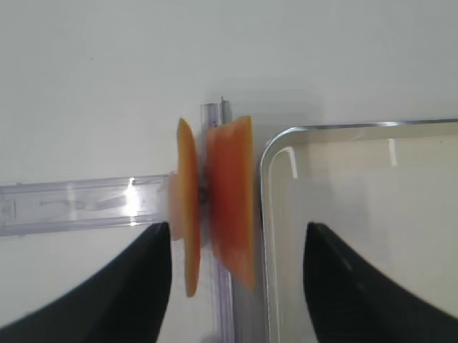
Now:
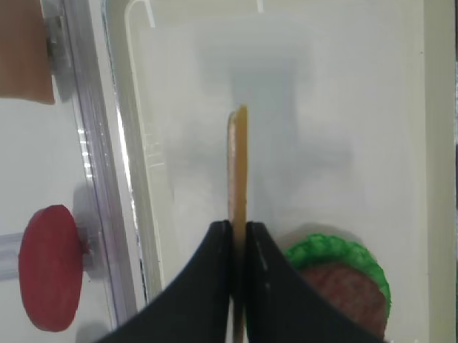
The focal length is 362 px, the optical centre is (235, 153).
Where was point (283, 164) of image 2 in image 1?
hidden
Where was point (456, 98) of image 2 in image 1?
out of view
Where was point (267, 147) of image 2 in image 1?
hidden
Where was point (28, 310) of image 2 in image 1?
out of view
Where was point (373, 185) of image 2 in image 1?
out of view
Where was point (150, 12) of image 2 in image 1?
[294, 162]
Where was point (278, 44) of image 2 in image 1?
[418, 195]
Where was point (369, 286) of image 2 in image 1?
out of view
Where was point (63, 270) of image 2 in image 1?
out of view
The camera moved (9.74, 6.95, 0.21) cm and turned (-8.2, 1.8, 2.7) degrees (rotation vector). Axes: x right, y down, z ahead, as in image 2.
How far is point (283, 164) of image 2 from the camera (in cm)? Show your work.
Match in image 1: hidden, so can't triangulate
Estimated depth ≈ 29.3 cm
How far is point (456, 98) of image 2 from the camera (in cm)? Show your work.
Match in image 1: out of view, so can't triangulate
Estimated depth ≈ 29.6 cm
